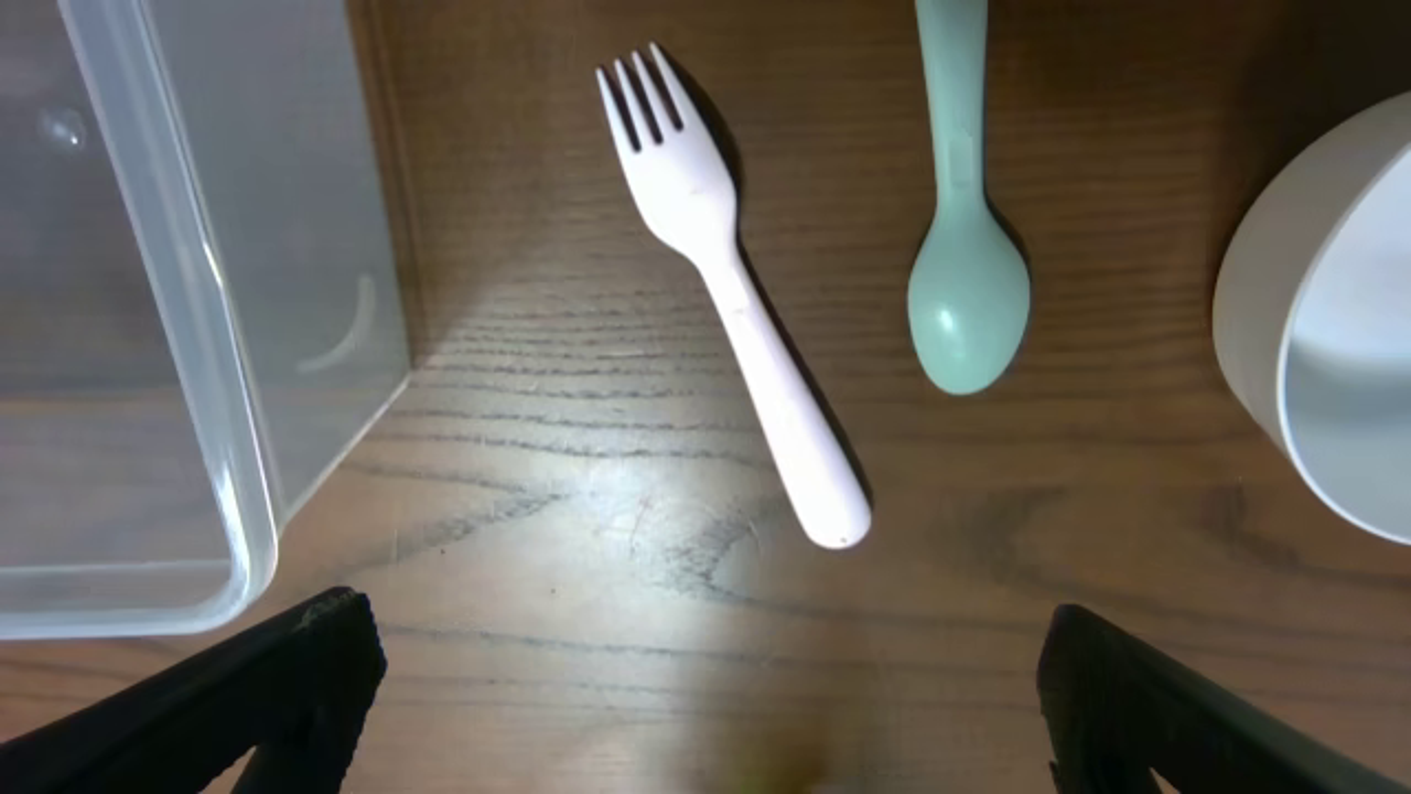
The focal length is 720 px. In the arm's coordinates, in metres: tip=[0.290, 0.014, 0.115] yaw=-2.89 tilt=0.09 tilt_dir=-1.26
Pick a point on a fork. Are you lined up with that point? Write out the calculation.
Fork: at (673, 166)
Where the gripper would land: (703, 368)
Gap right in the image ≈ -0.008 m
Gap up in the image ≈ 0.059 m
Image right, in the arm's axes = (cos(yaw), sin(yaw)) = (cos(-2.89), sin(-2.89)) = (-0.969, -0.249)
Image up, in the arm's axes = (-sin(yaw), cos(yaw)) = (0.249, -0.969)
Move = gap right × image right + gap up × image up = -0.008 × (-0.969, -0.249) + 0.059 × (0.249, -0.969) = (0.022, -0.055) m
New position = tip + move = (0.290, 0.014) + (0.022, -0.055) = (0.312, -0.041) m
Distance to move = √(0.022² + (-0.055)²) = 0.059 m
Lined up (within 0.02 m)? 0.059 ≥ 0.02, so no
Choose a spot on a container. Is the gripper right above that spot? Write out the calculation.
Container: at (155, 517)
Where the gripper would land: (703, 368)
Gap right in the image ≈ -0.186 m
Gap up in the image ≈ -0.056 m
Image right, in the arm's axes = (cos(yaw), sin(yaw)) = (cos(-2.89), sin(-2.89)) = (-0.969, -0.249)
Image up, in the arm's axes = (-sin(yaw), cos(yaw)) = (0.249, -0.969)
Move = gap right × image right + gap up × image up = -0.186 × (-0.969, -0.249) + (-0.056) × (0.249, -0.969) = (0.166, 0.101) m
New position = tip + move = (0.290, 0.014) + (0.166, 0.101) = (0.456, 0.115) m
Distance to move = √(0.166² + 0.101²) = 0.194 m
Lined up (within 0.02 m)? 0.194 ≥ 0.02, so no
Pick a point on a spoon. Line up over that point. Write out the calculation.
Spoon: at (966, 294)
Where the gripper would land: (703, 368)
Gap right in the image ≈ 0.072 m
Gap up in the image ≈ 0.026 m
Image right, in the arm's axes = (cos(yaw), sin(yaw)) = (cos(-2.89), sin(-2.89)) = (-0.969, -0.249)
Image up, in the arm's axes = (-sin(yaw), cos(yaw)) = (0.249, -0.969)
Move = gap right × image right + gap up × image up = 0.072 × (-0.969, -0.249) + 0.026 × (0.249, -0.969) = (-0.063, -0.043) m
New position = tip + move = (0.290, 0.014) + (-0.063, -0.043) = (0.227, -0.029) m
Distance to move = √((-0.063)² + (-0.043)²) = 0.076 m
Lined up before moving (within 0.02 m)? 0.076 ≥ 0.02, so no
